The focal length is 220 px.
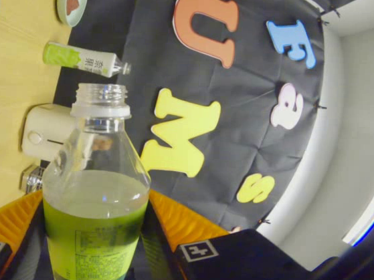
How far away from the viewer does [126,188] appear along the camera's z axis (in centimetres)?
11.0

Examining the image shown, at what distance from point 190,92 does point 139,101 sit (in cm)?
20.5

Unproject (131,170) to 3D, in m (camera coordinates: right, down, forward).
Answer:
(-0.029, 0.020, 0.116)

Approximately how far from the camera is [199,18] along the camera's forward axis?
2.338ft

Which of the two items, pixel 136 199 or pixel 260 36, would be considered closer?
pixel 136 199

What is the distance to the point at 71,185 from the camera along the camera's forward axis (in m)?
0.099

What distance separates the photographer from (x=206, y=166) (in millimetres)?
972

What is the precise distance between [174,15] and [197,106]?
405 mm

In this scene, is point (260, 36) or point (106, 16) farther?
point (260, 36)

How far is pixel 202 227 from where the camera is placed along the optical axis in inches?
4.36

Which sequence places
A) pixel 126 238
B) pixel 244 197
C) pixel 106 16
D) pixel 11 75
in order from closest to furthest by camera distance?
pixel 126 238 < pixel 11 75 < pixel 106 16 < pixel 244 197

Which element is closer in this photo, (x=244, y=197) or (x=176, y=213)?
(x=176, y=213)

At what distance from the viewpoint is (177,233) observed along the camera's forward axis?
10.4 centimetres

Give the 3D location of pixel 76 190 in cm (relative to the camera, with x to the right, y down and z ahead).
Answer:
(-5.4, 3.2, 9.8)

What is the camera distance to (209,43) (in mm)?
767

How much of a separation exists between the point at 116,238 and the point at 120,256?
0.024m

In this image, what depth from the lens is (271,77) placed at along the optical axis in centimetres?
95.2

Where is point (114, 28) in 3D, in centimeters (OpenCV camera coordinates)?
(-22.0, -43.0, 60.8)

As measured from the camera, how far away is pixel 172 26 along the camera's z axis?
0.684 m

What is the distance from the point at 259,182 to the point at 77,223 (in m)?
1.199

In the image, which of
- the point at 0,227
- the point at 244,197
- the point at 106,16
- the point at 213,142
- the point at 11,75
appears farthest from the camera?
the point at 244,197

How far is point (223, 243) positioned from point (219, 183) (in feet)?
3.247

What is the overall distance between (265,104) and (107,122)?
0.993 meters
